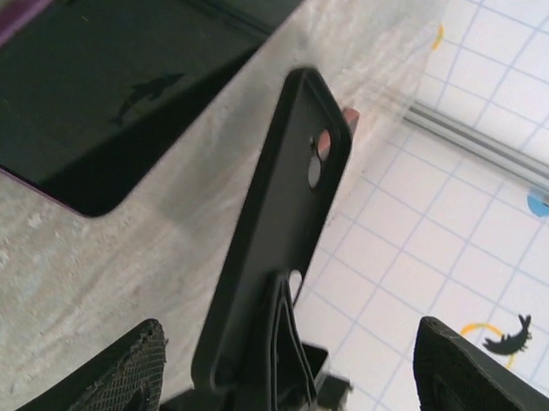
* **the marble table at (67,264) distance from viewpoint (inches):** 6
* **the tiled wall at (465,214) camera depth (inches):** 25
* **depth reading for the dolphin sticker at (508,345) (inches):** 22
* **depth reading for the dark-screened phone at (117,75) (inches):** 4
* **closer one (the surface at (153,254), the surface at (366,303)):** surface at (153,254)
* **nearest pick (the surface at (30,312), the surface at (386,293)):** surface at (30,312)
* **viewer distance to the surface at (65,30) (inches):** 4
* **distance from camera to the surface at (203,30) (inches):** 5
